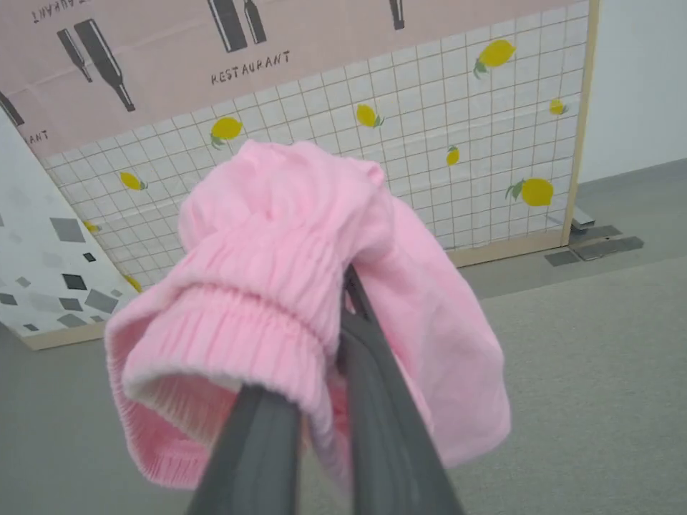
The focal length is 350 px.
Q1. How much depth separates point [557, 288] from point [472, 103] (centimetres)?
A1. 29.4 cm

Q2. What is the depth value of point [127, 232] (centimetres)?
A2. 90.1 cm

Q3. Which sits closer to the camera, point [179, 74] or point [580, 182], in this frame?
A3. point [179, 74]

Q4. How far away from the viewer does point [438, 72] sit (centimetres)?
A4. 73.6 cm

Q5. Compute the depth of point [60, 189] in camera coordinates. In centimetres, please.
A5. 80.9 cm

Q6. Point [472, 103] from point [127, 232], distance (centimetres)?
A6. 92.3 cm

